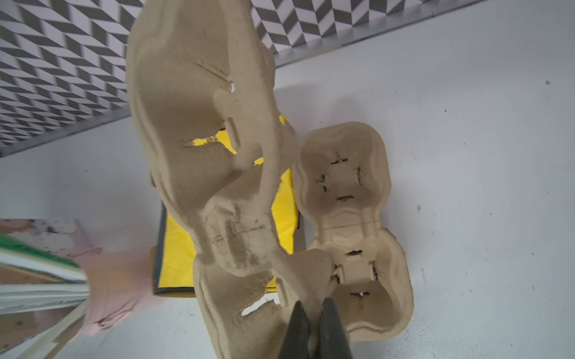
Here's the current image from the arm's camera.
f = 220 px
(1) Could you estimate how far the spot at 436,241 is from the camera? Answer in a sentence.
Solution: The spot at 436,241 lies at roughly 24.8 cm from the camera.
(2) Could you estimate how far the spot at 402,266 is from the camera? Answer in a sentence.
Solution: The spot at 402,266 lies at roughly 19.7 cm from the camera.
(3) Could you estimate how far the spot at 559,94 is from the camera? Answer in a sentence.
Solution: The spot at 559,94 lies at roughly 22.8 cm from the camera.
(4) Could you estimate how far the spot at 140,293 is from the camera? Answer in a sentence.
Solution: The spot at 140,293 lies at roughly 31.1 cm from the camera.
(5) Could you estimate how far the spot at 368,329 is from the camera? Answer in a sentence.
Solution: The spot at 368,329 lies at roughly 19.9 cm from the camera.
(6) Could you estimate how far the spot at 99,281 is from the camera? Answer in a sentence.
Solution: The spot at 99,281 lies at roughly 27.5 cm from the camera.
